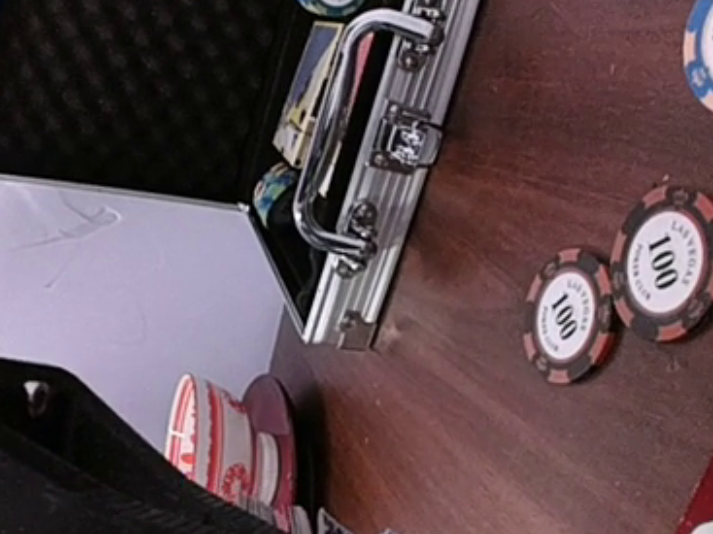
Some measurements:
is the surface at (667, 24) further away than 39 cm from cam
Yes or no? no
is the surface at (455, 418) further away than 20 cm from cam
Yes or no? yes
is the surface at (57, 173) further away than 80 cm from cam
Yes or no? no
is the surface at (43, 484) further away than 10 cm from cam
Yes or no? no
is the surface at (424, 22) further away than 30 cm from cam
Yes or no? no
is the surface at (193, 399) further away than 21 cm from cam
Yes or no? yes
